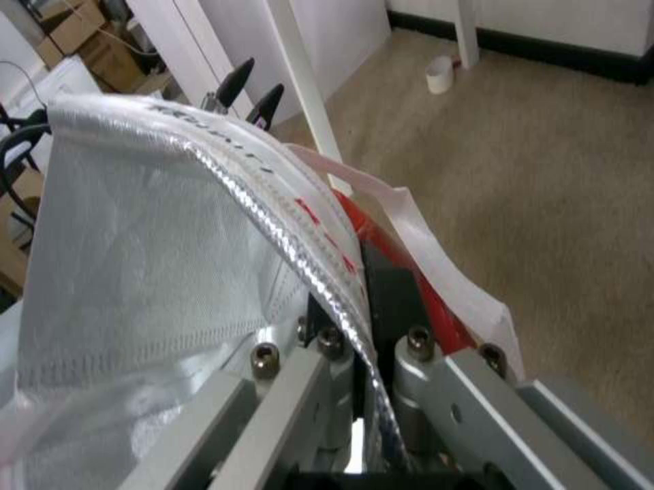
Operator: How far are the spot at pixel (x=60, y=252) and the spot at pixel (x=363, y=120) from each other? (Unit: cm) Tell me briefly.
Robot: I get 110.2 centimeters.
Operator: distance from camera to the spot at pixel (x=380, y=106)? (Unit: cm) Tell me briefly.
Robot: Somewhere near 117.1 centimeters.
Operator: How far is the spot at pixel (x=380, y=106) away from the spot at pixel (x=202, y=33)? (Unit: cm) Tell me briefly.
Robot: Looks like 67.7 centimeters.
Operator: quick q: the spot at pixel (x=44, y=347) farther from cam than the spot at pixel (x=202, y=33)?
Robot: No.
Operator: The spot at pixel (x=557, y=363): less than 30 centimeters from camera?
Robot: No.
